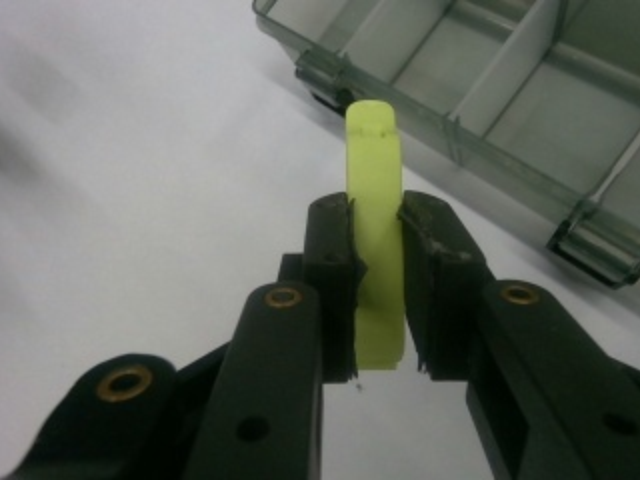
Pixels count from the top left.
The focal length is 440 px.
measured depth of the compartment box @ x=561, y=111: 16.4 cm
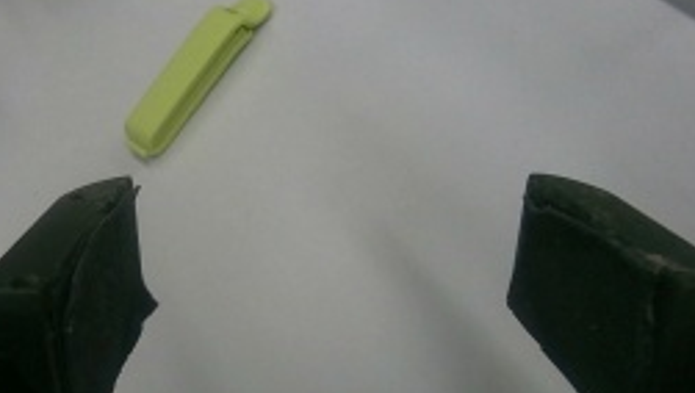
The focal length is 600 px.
measured depth of the surface at x=513, y=67: 18.0 cm
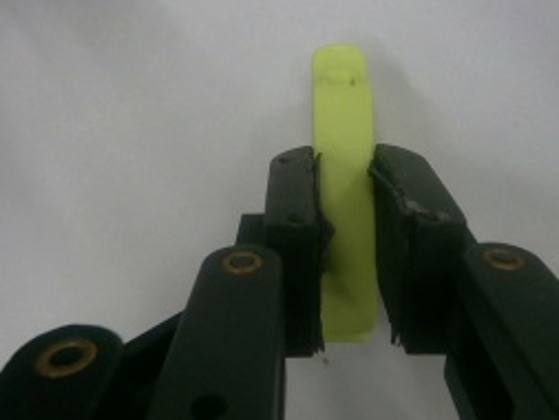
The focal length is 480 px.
measured depth of the small yellow-green plastic clip @ x=343, y=142: 9.3 cm
